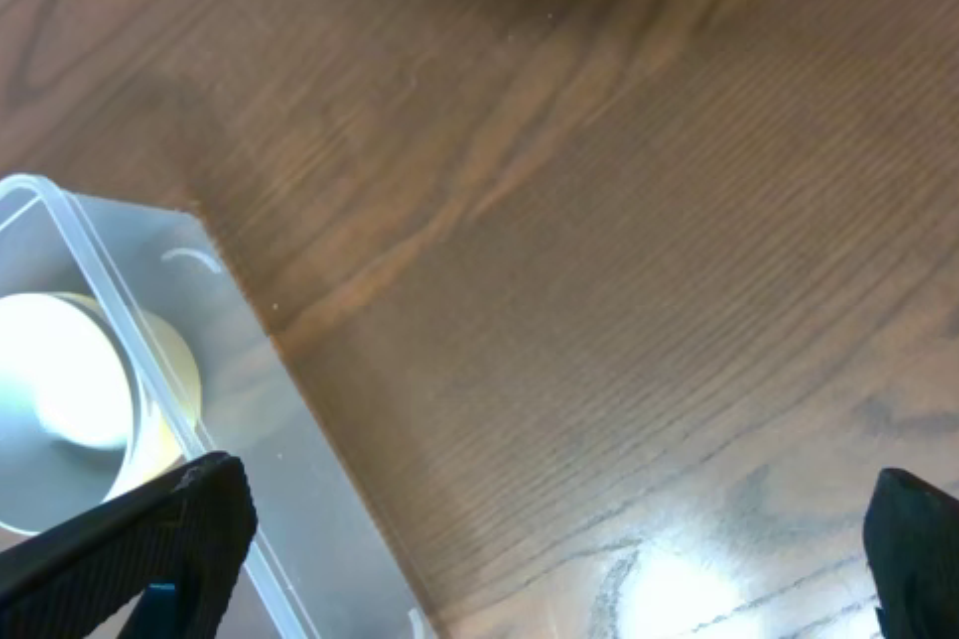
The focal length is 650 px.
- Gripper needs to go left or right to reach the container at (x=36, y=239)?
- Left
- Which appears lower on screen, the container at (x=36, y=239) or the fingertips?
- The fingertips
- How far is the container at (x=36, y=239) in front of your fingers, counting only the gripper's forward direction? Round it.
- 9 in
